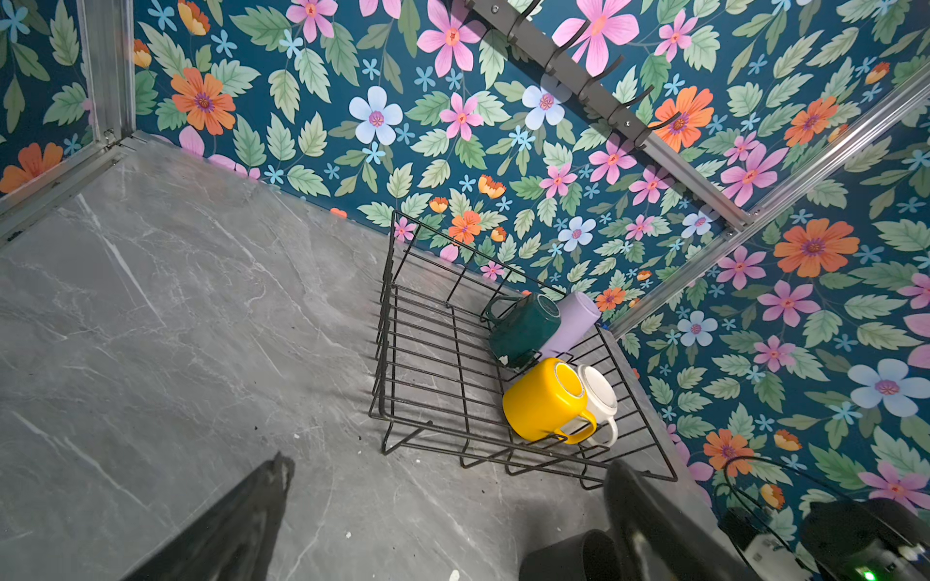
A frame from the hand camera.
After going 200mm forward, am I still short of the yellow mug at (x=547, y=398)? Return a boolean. true
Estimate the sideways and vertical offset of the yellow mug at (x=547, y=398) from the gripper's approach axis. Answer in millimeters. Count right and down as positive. +137, +218
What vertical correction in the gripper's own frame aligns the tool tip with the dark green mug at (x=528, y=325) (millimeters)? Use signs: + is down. +184
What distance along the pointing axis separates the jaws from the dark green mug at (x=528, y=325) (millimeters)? 375
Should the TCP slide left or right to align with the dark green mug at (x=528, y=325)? right
